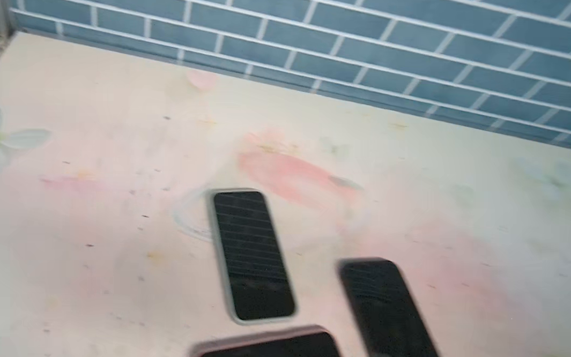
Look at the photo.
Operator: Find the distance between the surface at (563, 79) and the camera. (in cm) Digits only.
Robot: 72.5
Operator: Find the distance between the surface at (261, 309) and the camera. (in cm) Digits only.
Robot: 37.5
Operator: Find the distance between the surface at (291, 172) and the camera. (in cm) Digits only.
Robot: 51.2
